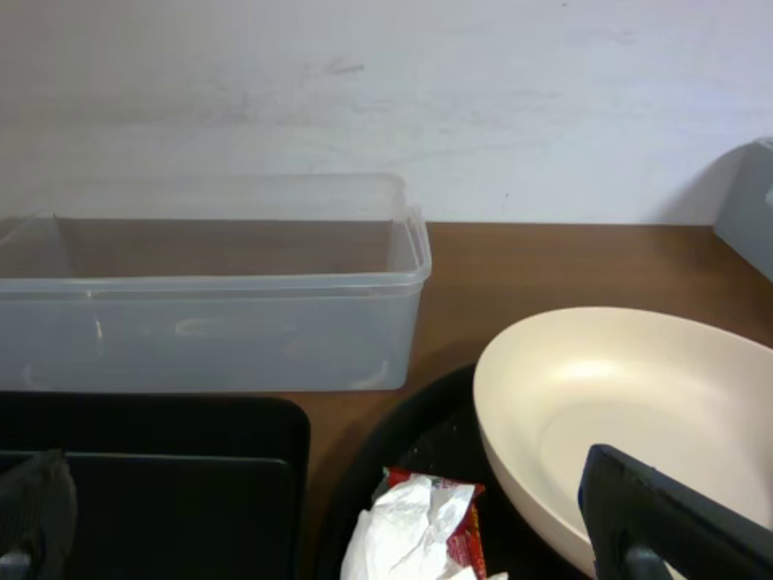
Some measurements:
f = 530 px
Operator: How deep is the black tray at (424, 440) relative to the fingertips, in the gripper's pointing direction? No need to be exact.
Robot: About 18 centimeters
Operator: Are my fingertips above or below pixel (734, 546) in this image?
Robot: Above
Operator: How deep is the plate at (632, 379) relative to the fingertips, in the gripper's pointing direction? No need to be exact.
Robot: About 21 centimeters
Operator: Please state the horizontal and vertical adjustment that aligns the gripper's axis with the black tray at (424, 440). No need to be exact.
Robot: 6 centimeters to the right, 15 centimeters down
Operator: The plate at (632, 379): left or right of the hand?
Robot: Right
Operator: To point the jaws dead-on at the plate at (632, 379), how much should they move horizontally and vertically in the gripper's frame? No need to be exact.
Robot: 19 centimeters to the right, 13 centimeters down
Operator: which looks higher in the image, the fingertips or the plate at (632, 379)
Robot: The plate at (632, 379)
